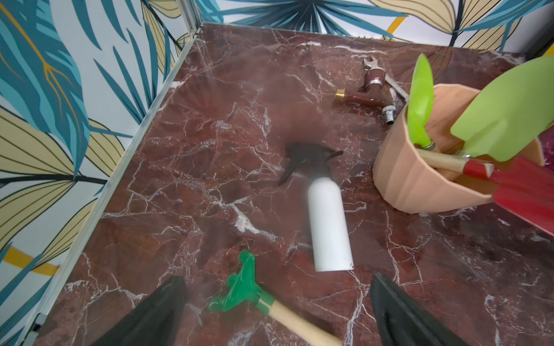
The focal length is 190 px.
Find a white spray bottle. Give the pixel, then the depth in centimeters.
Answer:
[328,221], 25.2 centimeters

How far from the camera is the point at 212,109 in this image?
0.388 m

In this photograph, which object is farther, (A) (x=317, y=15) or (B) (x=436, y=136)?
(A) (x=317, y=15)

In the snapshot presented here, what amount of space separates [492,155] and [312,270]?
245mm

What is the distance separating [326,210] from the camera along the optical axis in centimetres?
25.8

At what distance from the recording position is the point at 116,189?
0.322m

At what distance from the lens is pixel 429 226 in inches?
11.46

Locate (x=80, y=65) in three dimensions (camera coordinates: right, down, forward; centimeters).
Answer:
(-31.0, -15.9, 30.6)

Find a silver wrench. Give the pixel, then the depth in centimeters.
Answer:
(392, 83), 40.1 centimeters

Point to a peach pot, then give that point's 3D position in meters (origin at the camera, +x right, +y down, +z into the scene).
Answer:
(402, 176), at (0.151, 0.004, 0.234)

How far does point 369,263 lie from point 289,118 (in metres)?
0.263

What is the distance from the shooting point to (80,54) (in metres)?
0.302

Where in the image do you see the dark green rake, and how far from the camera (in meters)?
[244,287], 0.255 meters

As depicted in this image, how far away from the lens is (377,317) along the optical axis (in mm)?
89

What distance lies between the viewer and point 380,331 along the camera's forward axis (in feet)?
0.286

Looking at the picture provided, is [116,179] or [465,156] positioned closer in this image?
[465,156]

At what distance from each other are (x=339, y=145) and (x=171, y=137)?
31.0cm

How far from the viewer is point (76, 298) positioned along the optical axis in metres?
0.261

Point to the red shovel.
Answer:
[522,195]

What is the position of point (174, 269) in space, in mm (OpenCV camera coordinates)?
(-144, 127, 273)

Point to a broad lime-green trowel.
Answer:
[508, 110]

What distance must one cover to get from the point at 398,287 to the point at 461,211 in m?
0.319

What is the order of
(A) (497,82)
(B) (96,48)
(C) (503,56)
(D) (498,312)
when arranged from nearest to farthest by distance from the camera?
(A) (497,82) → (D) (498,312) → (B) (96,48) → (C) (503,56)
